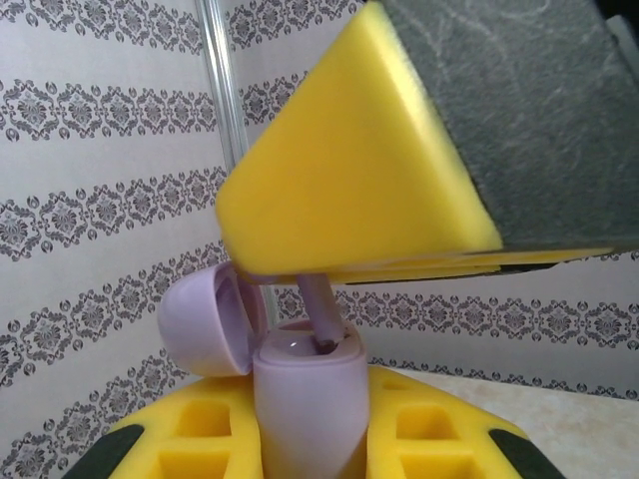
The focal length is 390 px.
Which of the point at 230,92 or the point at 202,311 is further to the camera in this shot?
the point at 230,92

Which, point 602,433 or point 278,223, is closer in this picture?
point 278,223

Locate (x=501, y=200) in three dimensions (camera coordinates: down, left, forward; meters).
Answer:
(-0.005, -0.023, 0.047)

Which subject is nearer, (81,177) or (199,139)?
(81,177)

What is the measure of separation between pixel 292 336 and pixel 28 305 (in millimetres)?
514

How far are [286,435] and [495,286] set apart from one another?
62.6 centimetres

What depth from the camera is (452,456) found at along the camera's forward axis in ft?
0.180

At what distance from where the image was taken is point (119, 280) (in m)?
0.563

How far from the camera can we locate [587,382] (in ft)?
1.920

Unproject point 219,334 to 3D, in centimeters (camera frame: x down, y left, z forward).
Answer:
(1.5, 1.5, 6.4)

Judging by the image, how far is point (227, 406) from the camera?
0.068 m

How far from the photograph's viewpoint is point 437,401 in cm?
6.9

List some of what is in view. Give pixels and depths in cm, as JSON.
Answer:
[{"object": "upright lilac case", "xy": [305, 399], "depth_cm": 5.9}, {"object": "lilac earbud", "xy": [319, 314], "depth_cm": 7.0}]

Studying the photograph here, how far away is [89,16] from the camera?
0.531m

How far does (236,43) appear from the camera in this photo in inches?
28.01

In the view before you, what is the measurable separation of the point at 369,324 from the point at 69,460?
0.500 metres

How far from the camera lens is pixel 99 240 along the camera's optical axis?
1.768 ft

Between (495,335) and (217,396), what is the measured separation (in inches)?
25.85
